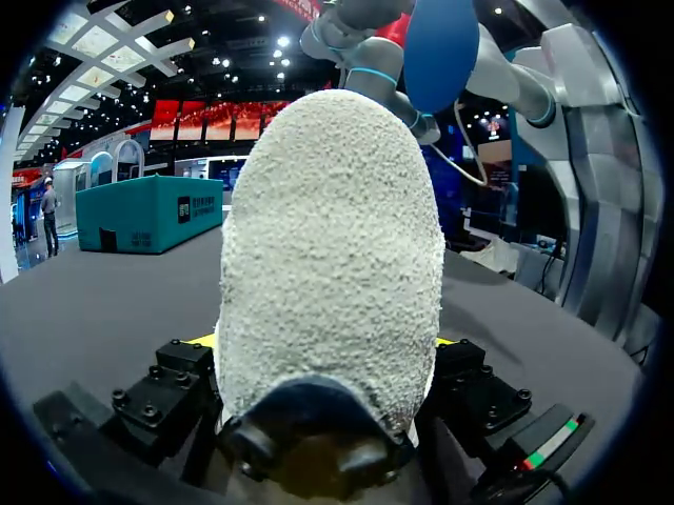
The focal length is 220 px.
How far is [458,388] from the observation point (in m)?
0.049

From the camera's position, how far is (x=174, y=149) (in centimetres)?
427.4

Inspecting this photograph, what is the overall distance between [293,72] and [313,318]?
625.2cm

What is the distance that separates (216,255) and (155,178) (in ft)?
0.592

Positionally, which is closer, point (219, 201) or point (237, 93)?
point (219, 201)

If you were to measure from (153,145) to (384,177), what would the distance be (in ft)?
21.868

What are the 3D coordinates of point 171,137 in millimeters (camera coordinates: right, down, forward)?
(-4129, -2981, 4129)

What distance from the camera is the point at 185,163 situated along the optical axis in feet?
14.809

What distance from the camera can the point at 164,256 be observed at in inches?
12.25

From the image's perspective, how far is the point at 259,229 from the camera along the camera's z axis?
0.171 feet

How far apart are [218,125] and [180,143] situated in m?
1.112

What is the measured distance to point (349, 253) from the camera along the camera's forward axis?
0.051 meters

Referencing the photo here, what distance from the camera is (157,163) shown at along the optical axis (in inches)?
163.55

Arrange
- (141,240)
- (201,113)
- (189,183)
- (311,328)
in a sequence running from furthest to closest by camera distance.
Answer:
1. (201,113)
2. (189,183)
3. (141,240)
4. (311,328)

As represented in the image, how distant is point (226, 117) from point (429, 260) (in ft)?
20.912

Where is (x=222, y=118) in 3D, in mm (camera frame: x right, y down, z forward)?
(-2803, -3493, 4578)

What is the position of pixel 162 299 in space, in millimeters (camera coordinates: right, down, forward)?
(-174, 50, 181)

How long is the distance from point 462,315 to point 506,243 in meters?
2.059

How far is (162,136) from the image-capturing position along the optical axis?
400.4cm

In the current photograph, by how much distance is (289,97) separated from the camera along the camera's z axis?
4.862 m

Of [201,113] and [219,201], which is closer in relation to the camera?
[219,201]

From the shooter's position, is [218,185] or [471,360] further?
[218,185]

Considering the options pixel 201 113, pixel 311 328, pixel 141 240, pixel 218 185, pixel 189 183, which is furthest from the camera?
pixel 201 113
